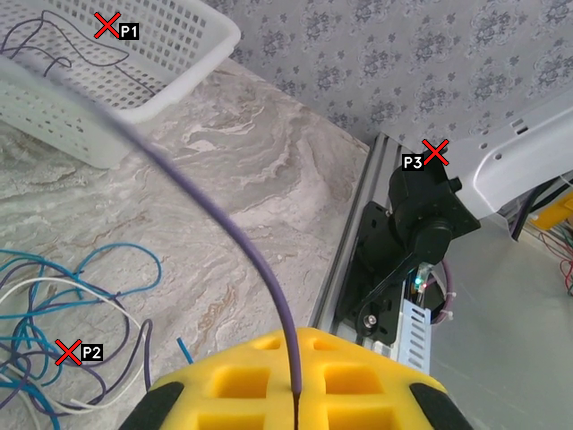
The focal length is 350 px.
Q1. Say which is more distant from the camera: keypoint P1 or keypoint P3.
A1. That would be keypoint P1.

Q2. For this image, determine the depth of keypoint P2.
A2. It's about 0.245 metres away.

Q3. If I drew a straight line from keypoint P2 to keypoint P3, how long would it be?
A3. That's roughly 0.345 metres.

